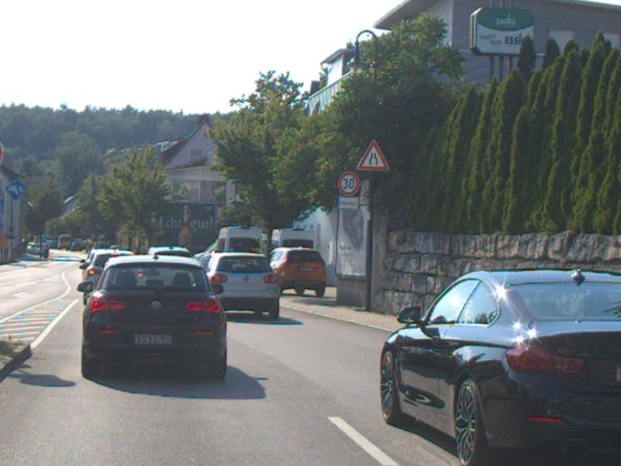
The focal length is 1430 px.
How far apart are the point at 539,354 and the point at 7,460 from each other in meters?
3.79

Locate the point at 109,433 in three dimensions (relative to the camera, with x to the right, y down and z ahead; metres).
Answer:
(-1.68, 1.60, 11.87)

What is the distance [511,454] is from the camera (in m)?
9.58

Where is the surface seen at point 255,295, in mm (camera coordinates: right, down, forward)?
(-1231, 1344, 32151)

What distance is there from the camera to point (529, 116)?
96.3 feet

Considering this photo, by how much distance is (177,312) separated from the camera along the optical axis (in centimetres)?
1633

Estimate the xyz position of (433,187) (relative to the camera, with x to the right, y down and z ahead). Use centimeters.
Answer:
(293, -105, 3474)

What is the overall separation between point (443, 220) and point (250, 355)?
43.3 ft

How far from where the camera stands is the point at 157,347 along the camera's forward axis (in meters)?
16.2

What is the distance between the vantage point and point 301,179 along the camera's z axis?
1647 inches

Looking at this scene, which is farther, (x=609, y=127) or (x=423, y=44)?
(x=423, y=44)

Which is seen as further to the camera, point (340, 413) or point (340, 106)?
point (340, 106)

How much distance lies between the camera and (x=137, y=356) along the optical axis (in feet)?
53.1

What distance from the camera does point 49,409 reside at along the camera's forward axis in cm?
1368

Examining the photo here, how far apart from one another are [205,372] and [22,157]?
6.16 meters

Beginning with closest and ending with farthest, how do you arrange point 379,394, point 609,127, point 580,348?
point 580,348 < point 379,394 < point 609,127

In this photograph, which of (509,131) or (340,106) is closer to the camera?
(509,131)

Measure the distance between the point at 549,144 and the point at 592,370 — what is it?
64.5ft

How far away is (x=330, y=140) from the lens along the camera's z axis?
38996 mm

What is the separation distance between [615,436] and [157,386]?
26.8ft

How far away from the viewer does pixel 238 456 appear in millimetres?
10733

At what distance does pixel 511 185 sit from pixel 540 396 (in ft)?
68.8

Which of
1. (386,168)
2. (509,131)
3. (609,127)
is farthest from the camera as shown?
(386,168)
